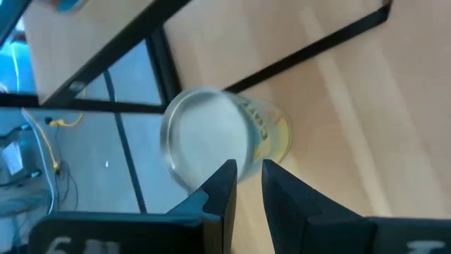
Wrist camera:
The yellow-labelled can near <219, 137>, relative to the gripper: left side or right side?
Left.
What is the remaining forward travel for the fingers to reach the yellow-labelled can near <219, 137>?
3.0 centimetres.
